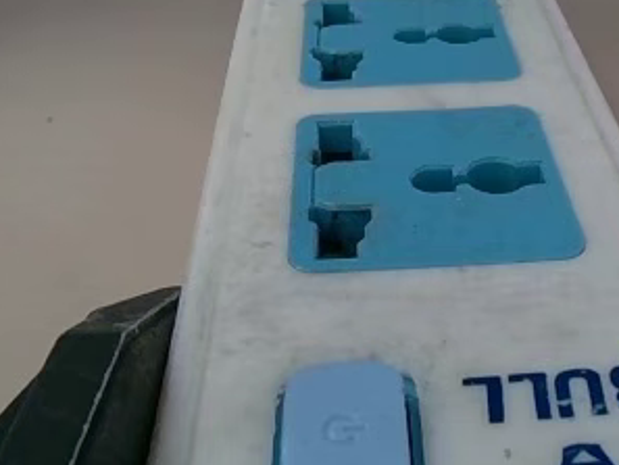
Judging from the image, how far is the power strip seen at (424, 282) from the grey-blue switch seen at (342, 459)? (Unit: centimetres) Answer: About 2.5 centimetres
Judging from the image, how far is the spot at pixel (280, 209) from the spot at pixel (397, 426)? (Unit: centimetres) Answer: About 3.6 centimetres
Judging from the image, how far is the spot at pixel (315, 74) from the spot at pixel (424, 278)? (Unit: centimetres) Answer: About 4.7 centimetres
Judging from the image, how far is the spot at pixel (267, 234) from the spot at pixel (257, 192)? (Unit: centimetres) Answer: About 0.9 centimetres
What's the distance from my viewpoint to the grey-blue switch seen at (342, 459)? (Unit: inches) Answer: About 2.6 inches
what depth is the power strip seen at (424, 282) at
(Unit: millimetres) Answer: About 85 millimetres
